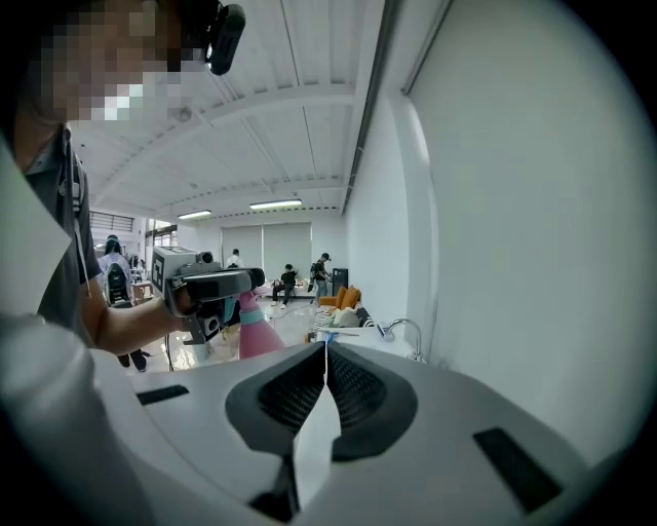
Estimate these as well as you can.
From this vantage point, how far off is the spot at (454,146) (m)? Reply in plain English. The camera is separated from the spot at (454,146) by 0.52 meters.
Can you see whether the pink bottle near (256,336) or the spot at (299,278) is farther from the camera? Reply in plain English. From the camera's viewpoint, the farther of the pink bottle near (256,336) and the spot at (299,278) is the spot at (299,278).
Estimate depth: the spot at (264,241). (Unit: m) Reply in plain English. The spot at (264,241) is at a depth of 3.98 meters.
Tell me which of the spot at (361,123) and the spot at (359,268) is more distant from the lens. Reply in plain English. Seen from the camera, of the spot at (361,123) and the spot at (359,268) the further one is the spot at (359,268).
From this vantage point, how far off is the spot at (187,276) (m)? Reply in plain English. The depth at the spot at (187,276) is 0.17 meters.
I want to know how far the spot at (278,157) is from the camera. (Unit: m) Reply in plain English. Looking through the camera, the spot at (278,157) is about 2.03 meters away.
